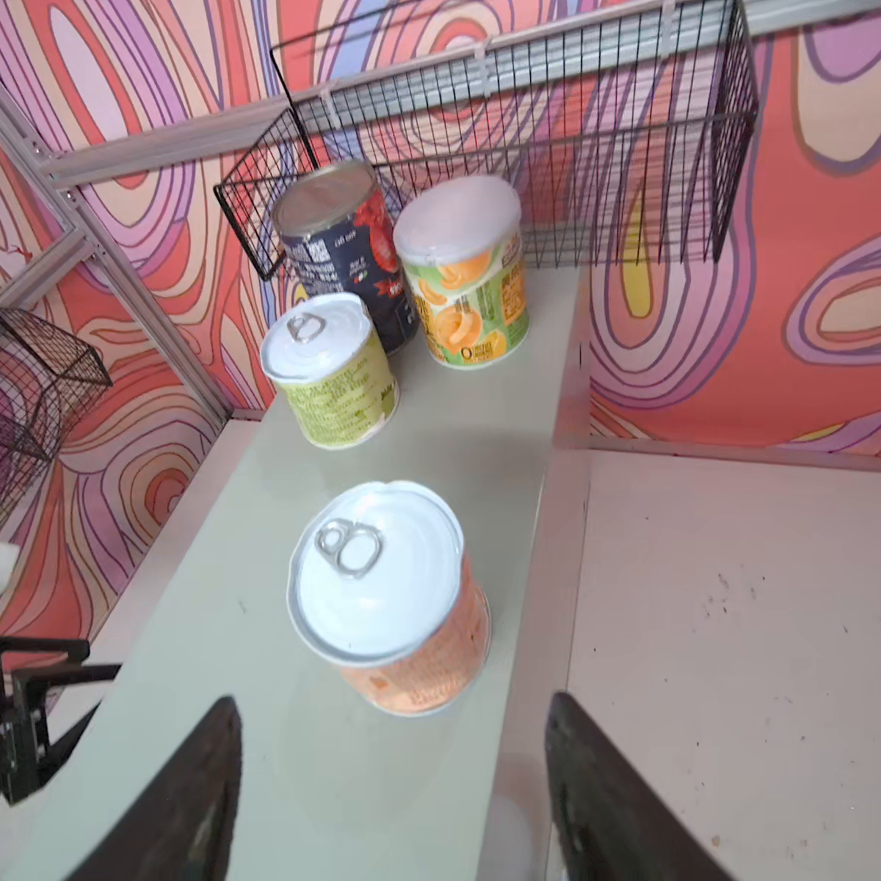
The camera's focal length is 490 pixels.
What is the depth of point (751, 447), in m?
0.627
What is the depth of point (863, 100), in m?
0.375
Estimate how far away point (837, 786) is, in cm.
41.3
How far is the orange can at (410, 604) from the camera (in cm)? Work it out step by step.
Actual size ≈ 9.4 cm
Edge pixels: (315, 517), (480, 669)
Size in the image = sqrt((480 - 315)^2 + (669 - 517)^2) = 224 px
Depth = focal length * actual size / size in the image = 490 * 9.4 / 224 = 20.6 cm
